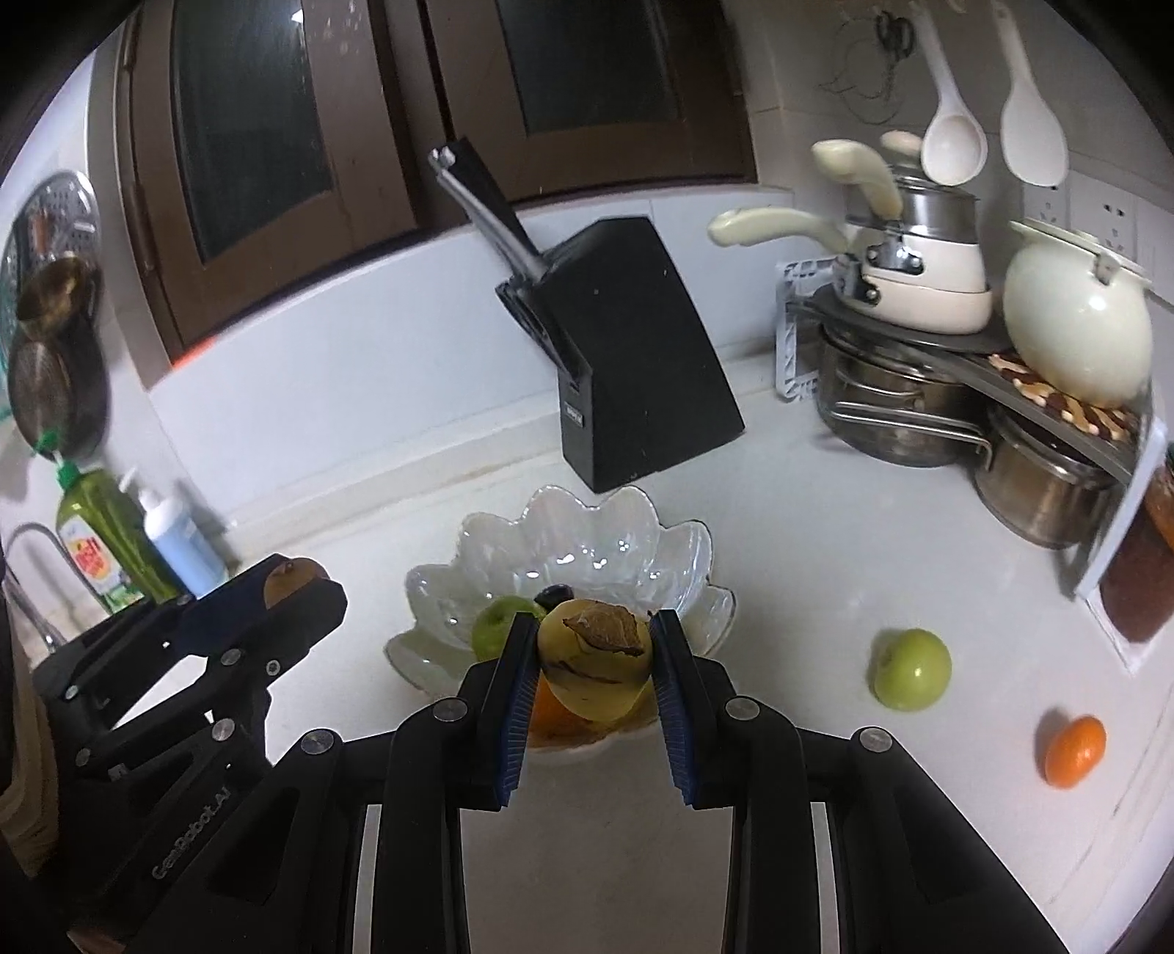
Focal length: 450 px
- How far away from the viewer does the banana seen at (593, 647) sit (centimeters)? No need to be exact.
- 10 cm
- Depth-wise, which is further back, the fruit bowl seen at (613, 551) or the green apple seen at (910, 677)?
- the fruit bowl
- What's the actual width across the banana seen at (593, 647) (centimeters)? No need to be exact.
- 3 cm
